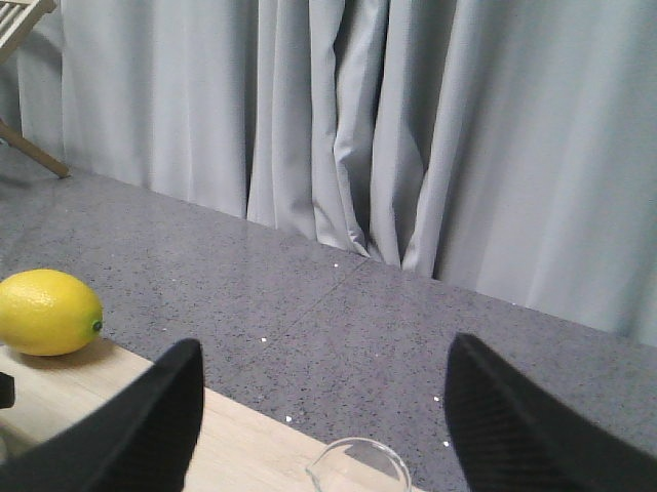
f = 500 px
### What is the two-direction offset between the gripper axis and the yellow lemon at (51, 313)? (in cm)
19.7 centimeters to the left, 10.8 centimeters down

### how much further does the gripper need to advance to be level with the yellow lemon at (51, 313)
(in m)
0.223 meters

